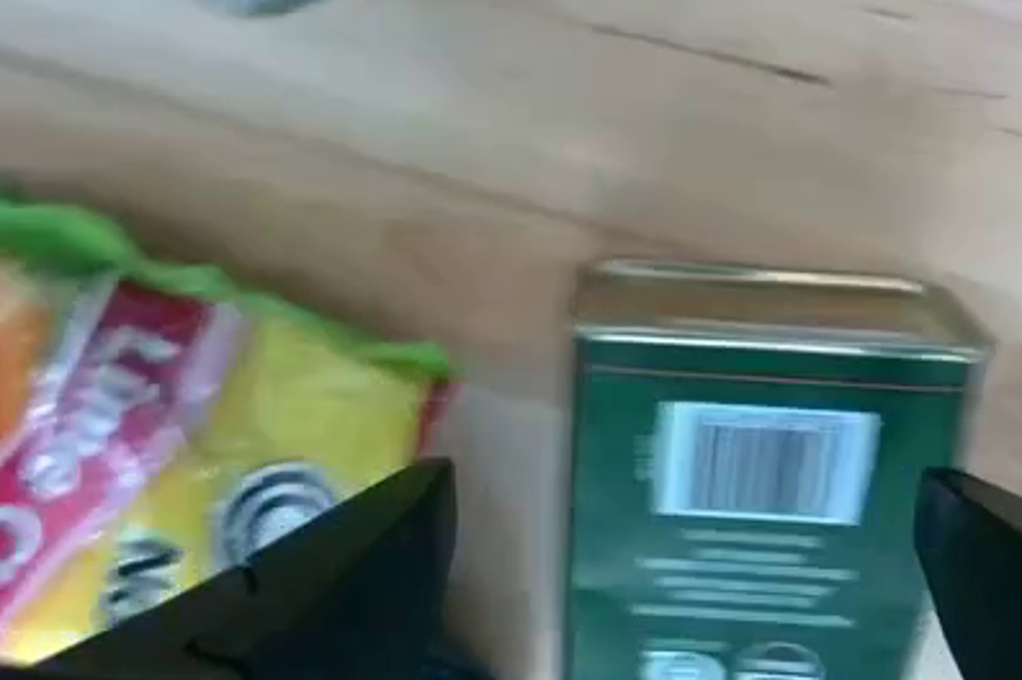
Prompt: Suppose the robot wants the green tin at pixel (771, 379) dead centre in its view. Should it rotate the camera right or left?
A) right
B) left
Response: A) right

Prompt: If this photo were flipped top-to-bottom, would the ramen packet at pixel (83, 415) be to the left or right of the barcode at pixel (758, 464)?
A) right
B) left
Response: B) left

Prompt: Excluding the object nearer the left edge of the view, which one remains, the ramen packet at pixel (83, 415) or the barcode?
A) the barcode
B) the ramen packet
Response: A) the barcode

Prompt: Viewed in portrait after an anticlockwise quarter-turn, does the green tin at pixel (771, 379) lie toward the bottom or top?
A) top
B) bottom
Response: A) top

